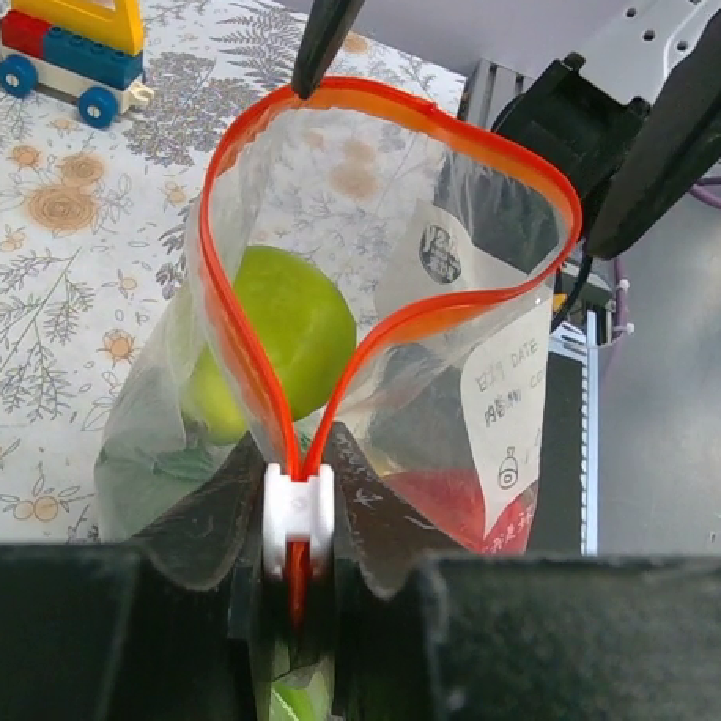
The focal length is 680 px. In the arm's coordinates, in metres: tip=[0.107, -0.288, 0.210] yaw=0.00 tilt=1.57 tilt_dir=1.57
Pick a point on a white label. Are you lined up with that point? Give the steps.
White label: at (504, 373)
Spot straight below the gripper: (201, 670)
Offset right in the picture ≈ 0.066 m
Offset up in the picture ≈ 0.043 m
Picture right, in the arm's axes = (cos(yaw), sin(yaw)) = (cos(0.00), sin(0.00)) = (1.000, 0.000)
Picture up, in the arm's axes = (-sin(yaw), cos(yaw)) = (0.000, 1.000)
Move = offset right × picture right + offset up × picture up = 0.066 × (1.000, 0.000) + 0.043 × (0.000, 1.000) = (0.066, 0.043) m
Goal = tip + move = (0.107, -0.288) + (0.066, 0.043) = (0.173, -0.245) m
Length of the move = √(0.066² + 0.043²) = 0.079 m
Lined up (within 0.02 m)? 0.079 ≥ 0.02, so no
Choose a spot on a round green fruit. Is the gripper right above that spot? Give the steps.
Round green fruit: at (290, 299)
Spot straight below the gripper: (201, 670)
Offset right in the picture ≈ 0.006 m
Offset up in the picture ≈ 0.089 m
Picture right, in the arm's axes = (cos(yaw), sin(yaw)) = (cos(0.00), sin(0.00)) = (1.000, 0.000)
Picture up, in the arm's axes = (-sin(yaw), cos(yaw)) = (0.000, 1.000)
Move = offset right × picture right + offset up × picture up = 0.006 × (1.000, 0.000) + 0.089 × (0.000, 1.000) = (0.006, 0.089) m
Goal = tip + move = (0.107, -0.288) + (0.006, 0.089) = (0.113, -0.199) m
Length of the move = √(0.006² + 0.089²) = 0.089 m
Lined up (within 0.02 m)? 0.089 ≥ 0.02, so no
